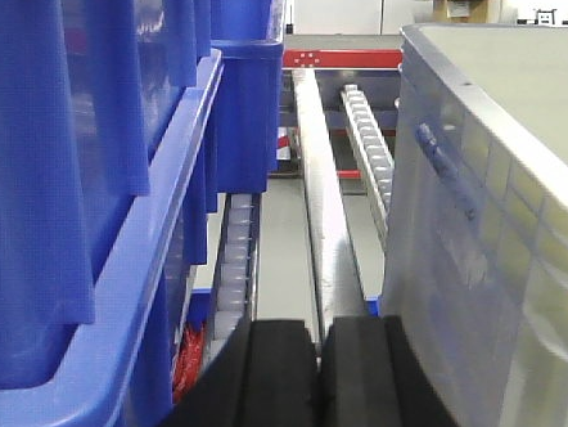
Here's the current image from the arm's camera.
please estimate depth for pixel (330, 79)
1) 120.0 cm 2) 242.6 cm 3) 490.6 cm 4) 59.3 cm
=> 1
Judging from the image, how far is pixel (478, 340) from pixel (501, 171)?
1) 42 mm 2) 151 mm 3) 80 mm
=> 3
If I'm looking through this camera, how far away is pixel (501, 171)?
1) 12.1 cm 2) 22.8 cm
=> 2
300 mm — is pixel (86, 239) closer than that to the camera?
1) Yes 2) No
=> 1
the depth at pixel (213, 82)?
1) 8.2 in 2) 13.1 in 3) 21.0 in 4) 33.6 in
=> 3
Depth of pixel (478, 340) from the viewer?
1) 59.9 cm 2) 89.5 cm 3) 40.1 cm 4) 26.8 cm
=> 4
